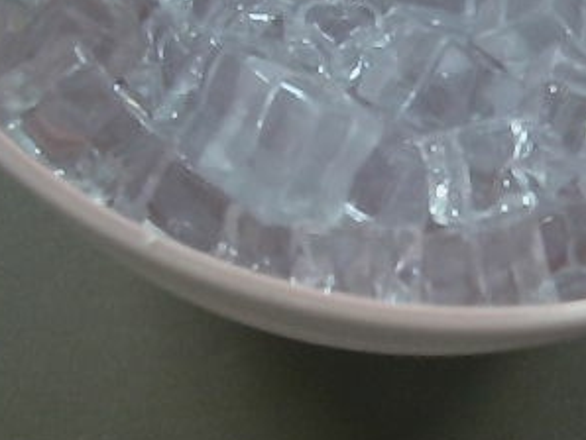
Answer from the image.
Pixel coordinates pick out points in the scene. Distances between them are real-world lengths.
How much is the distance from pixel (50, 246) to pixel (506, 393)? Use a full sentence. The distance of pixel (50, 246) from pixel (506, 393) is about 11.8 centimeters.
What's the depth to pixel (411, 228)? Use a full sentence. Pixel (411, 228) has a depth from the camera of 16.7 centimeters.
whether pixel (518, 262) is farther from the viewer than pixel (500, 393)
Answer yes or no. no
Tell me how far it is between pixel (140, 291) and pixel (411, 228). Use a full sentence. Between pixel (140, 291) and pixel (411, 228), the distance is 8.7 centimeters.
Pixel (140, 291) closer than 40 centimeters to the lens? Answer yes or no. yes
